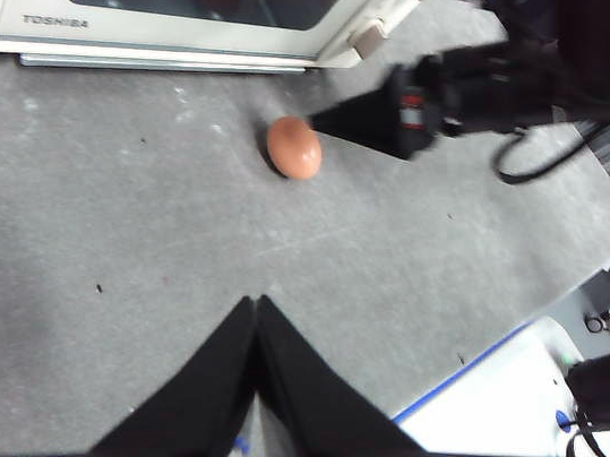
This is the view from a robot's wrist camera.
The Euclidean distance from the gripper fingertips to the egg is 32 cm.
